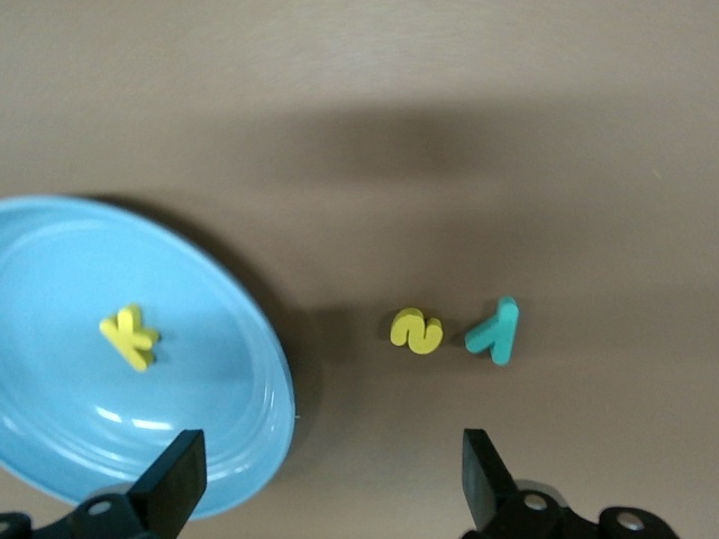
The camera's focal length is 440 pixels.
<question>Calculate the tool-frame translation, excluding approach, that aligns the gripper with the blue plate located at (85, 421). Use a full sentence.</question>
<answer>The sideways and vertical offset from the gripper's axis to the blue plate located at (85, 421) is 15.5 centimetres to the left and 3.3 centimetres down.</answer>
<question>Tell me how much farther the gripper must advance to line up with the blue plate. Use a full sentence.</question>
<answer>In the pointing direction, the distance still to close between the jaws and the blue plate is 8.9 centimetres.</answer>
